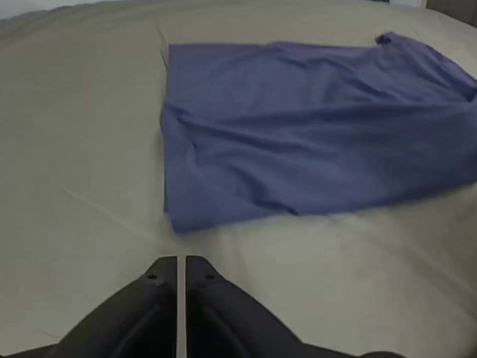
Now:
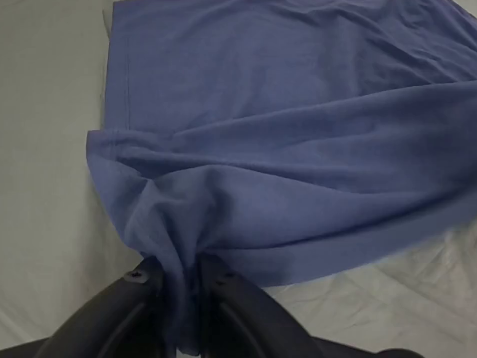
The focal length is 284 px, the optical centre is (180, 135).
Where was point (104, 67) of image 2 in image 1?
[164, 85]
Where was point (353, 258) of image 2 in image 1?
[305, 185]
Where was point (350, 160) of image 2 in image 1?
[308, 139]
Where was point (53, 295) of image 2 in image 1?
[130, 192]
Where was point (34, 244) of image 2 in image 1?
[120, 168]
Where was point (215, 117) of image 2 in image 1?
[231, 114]
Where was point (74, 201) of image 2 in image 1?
[146, 149]
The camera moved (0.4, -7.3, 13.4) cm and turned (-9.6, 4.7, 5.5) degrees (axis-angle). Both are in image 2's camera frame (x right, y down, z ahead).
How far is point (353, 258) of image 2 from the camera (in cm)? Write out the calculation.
Same point in image 1: (305, 185)
Lens distortion: too large to triangulate
Depth: about 12.7 cm
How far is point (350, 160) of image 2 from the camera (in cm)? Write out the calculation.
Same point in image 1: (308, 139)
Lens distortion: too large to triangulate
Depth: about 16.1 cm
